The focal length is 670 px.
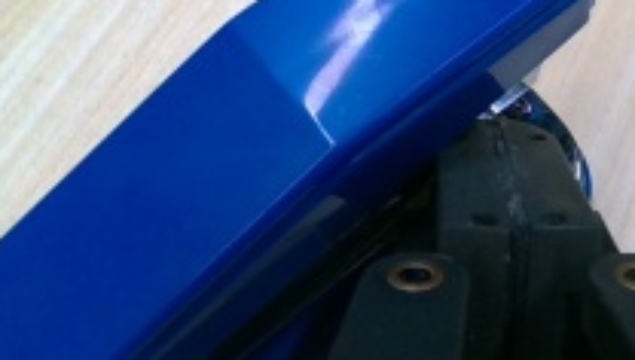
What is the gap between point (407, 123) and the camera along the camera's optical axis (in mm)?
77

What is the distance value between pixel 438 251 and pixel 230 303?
0.03m

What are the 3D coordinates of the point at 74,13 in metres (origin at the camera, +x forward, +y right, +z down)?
(0.156, -0.051, -0.036)

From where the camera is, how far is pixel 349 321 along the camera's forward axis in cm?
6.7

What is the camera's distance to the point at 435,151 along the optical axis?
89mm

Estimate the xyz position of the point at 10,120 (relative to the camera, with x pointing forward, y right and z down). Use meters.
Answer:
(0.147, -0.060, -0.012)

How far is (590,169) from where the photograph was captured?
126mm

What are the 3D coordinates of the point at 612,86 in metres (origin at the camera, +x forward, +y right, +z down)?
(0.133, 0.063, -0.020)

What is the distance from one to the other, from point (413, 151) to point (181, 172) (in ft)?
0.09

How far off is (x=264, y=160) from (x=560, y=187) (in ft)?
0.12

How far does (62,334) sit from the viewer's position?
8.3 centimetres

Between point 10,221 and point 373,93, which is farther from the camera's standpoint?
point 10,221

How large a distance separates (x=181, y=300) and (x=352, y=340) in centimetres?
2.8

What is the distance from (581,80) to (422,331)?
0.300ft

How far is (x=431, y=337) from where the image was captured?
2.49 inches

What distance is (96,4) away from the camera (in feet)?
0.51

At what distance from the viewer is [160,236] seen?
0.08 meters

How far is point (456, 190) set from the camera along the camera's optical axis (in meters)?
0.09

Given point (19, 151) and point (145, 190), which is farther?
point (19, 151)

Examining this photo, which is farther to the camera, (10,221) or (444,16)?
(10,221)
